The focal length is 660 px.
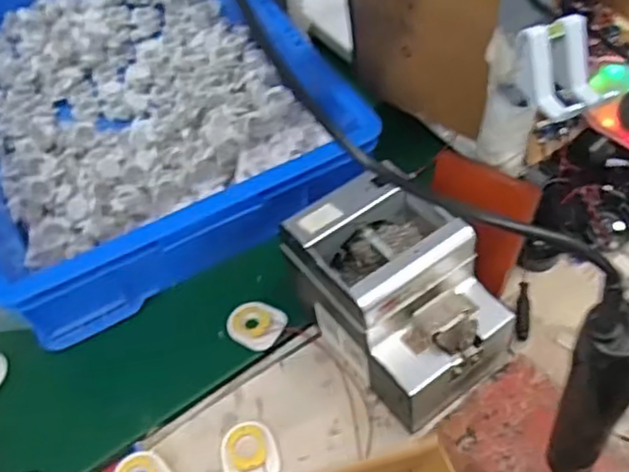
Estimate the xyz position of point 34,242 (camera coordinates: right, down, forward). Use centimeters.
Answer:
(-30.9, 0.7, 75.1)

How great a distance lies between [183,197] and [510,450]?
0.428 meters

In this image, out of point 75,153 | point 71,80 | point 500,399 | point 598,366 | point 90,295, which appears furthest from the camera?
point 71,80

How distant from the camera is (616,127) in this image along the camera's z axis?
2.440ft

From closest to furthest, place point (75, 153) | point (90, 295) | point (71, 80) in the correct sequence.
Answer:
point (90, 295) < point (75, 153) < point (71, 80)

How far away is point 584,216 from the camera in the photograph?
70.6 cm

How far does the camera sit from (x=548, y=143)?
776mm

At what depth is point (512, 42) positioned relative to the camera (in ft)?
1.799

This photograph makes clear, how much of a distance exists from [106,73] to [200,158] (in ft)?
0.868

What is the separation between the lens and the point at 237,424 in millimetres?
629

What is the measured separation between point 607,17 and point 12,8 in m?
0.887

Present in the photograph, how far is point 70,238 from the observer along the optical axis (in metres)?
0.759

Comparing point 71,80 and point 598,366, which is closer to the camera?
point 598,366

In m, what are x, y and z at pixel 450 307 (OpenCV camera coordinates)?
(0.118, 0.062, 0.570)

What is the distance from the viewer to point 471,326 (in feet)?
1.896

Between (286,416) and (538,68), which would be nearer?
(538,68)

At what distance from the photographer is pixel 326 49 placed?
1.010 metres

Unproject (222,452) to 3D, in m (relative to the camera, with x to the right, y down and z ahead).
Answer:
(-0.084, 0.199, 0.616)

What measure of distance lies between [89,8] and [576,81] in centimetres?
77.5

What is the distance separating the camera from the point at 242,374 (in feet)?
2.173

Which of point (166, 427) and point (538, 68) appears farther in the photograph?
point (166, 427)

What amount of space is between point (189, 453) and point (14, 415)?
0.677 ft

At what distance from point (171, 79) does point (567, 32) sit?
1.907 feet
